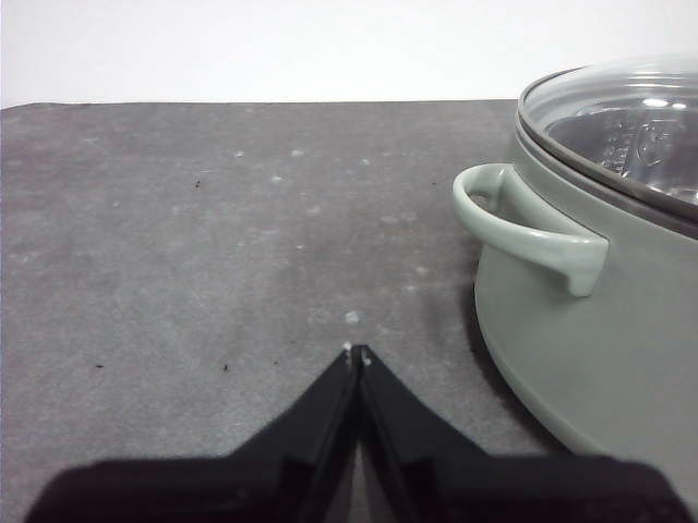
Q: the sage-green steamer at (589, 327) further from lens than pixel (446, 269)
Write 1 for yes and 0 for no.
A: 0
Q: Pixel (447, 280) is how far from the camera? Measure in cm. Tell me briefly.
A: Looks like 36.0 centimeters.
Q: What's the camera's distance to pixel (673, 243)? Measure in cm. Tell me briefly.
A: It's about 15.5 centimeters away.
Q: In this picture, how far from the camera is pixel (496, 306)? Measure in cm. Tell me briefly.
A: 24.7 centimeters or so.
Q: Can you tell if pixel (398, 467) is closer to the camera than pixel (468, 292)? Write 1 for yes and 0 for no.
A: 1
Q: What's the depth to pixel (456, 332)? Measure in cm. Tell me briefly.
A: I'd say 31.4 centimeters.
